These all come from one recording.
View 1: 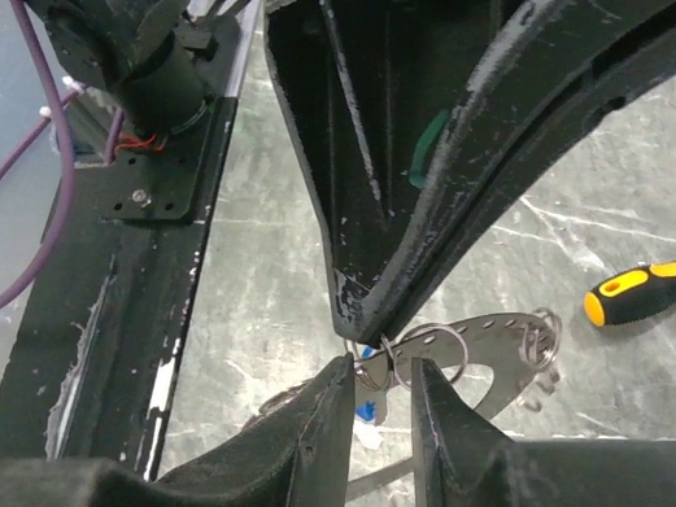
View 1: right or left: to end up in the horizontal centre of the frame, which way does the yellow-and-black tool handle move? left
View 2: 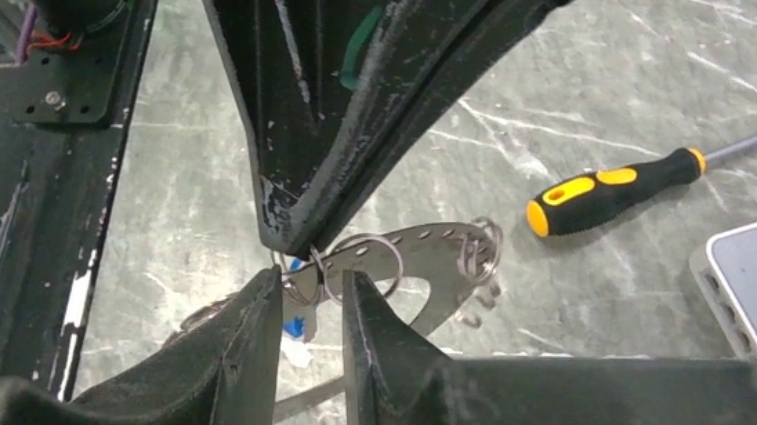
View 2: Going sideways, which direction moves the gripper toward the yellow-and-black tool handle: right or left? right
